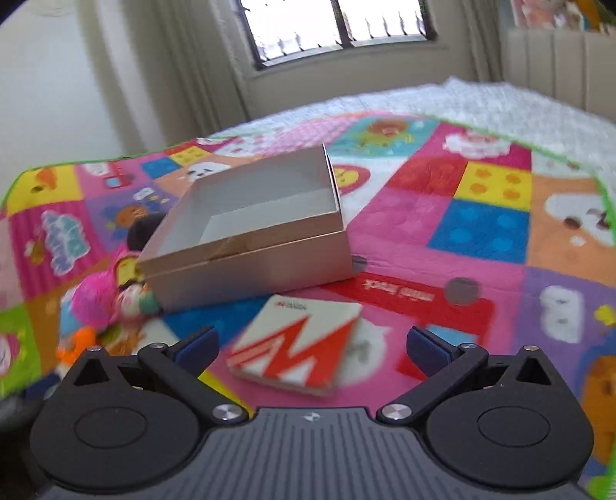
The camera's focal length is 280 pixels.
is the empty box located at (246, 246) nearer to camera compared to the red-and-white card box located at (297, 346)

no

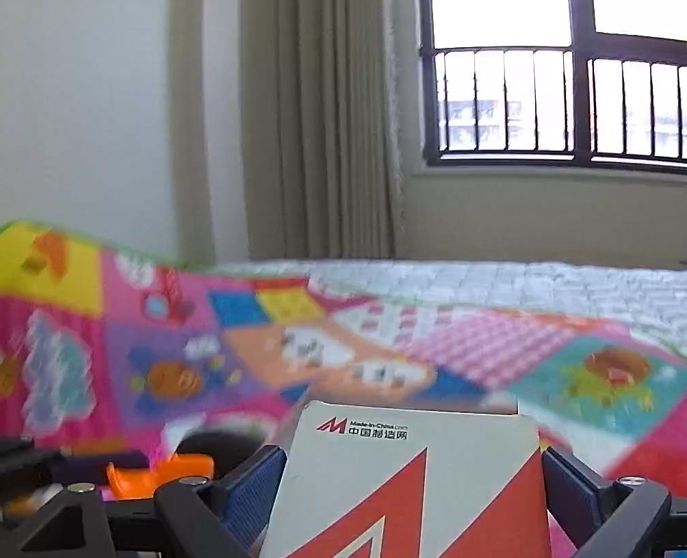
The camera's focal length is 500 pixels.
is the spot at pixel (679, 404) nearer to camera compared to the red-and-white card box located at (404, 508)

no

